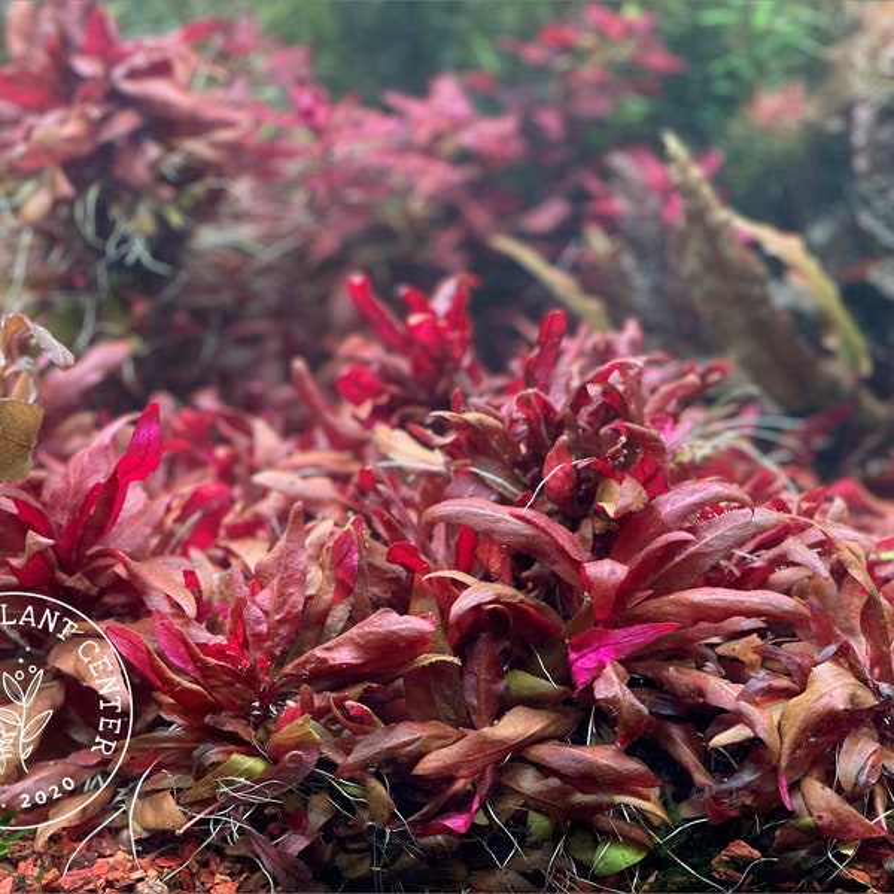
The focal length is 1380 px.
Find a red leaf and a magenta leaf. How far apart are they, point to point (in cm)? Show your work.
Red leaf: at (717, 607), depth: about 29.1 cm
Magenta leaf: at (116, 484), depth: about 31.4 cm
Gap in the image plane: about 13.4 cm
Depth gap = 31.4 - 29.1 = 2.3 cm
Distance = sqrt(gap in the image plane^2 + depth gap^2) = sqrt(13.4^2 + 2.3^2) = 13.6 cm
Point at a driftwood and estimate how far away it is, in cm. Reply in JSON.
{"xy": [763, 322], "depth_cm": 50.8}
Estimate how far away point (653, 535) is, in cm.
30.2
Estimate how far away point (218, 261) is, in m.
0.53
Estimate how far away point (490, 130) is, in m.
0.58
